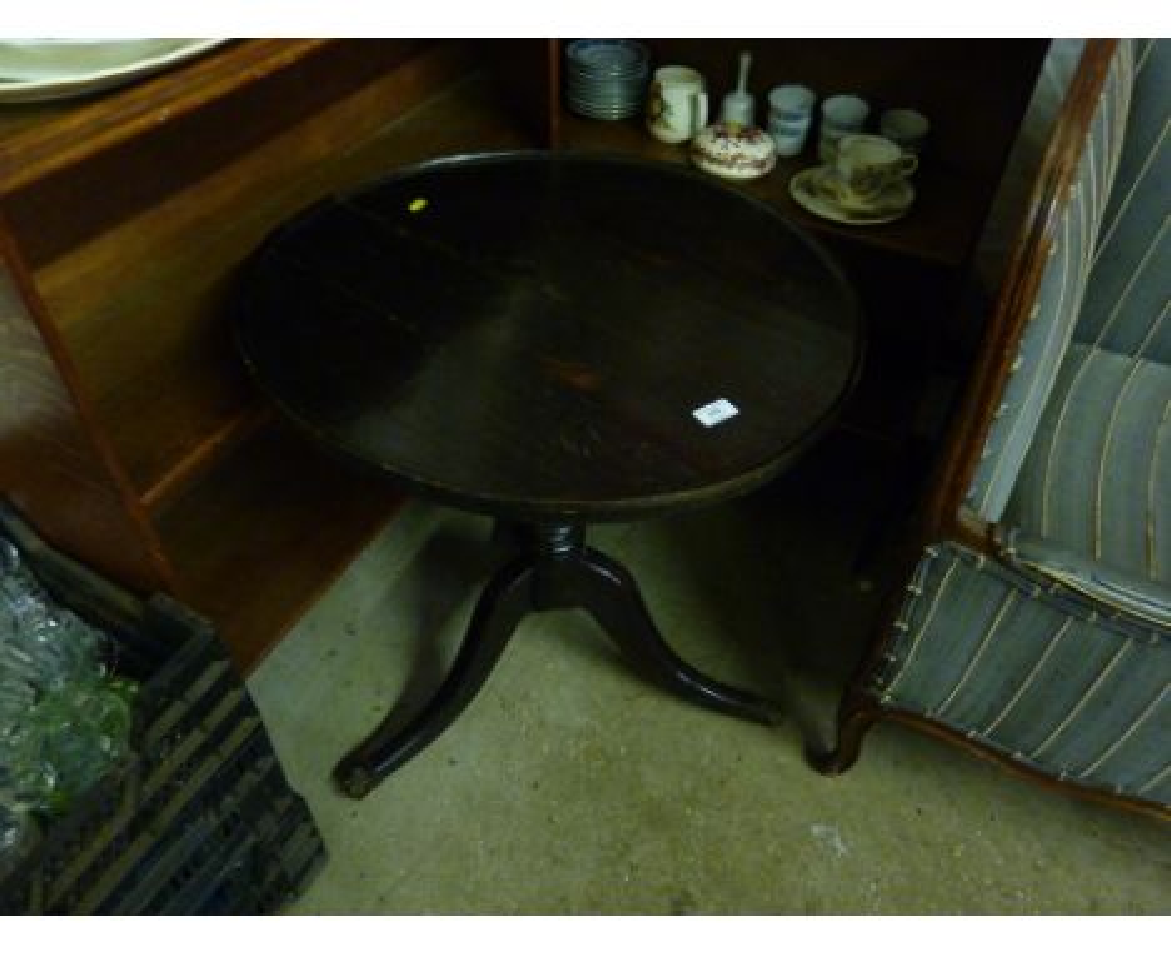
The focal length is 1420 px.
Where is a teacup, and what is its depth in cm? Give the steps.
Position in the image: (866, 168)
Endpoints: (826, 186), (909, 153)
Apparent size = √((909 - 826)² + (186 - 153)²) = 89 px
Physical size ≈ 10.4 cm
Depth = focal length × physical size / apparent size = 1420 × 10.4 / 89 = 165.9 cm
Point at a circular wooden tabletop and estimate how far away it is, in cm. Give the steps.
Position in the image: (551, 334)
Endpoints: (236, 319), (861, 354)
Apparent size = √((861 - 236)² + (354 - 319)²) = 626 px
Physical size ≈ 60.5 cm
Depth = focal length × physical size / apparent size = 1420 × 60.5 / 626 = 137.2 cm
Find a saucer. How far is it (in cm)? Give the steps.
Position in the image: (849, 213)
Endpoints: (789, 191), (909, 208)
Apparent size = √((909 - 789)² + (208 - 191)²) = 121 px
Physical size ≈ 14.3 cm
Depth = focal length × physical size / apparent size = 1420 × 14.3 / 121 = 167.8 cm
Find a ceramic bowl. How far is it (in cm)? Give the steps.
Position in the image: (734, 151)
Endpoints: (691, 146), (774, 156)
Apparent size = √((774 - 691)² + (156 - 146)²) = 84 px
Physical size ≈ 10.0 cm
Depth = focal length × physical size / apparent size = 1420 × 10.0 / 84 = 169.0 cm
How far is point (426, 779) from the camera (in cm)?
162.2
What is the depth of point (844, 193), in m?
1.68
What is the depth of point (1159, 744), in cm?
136.7
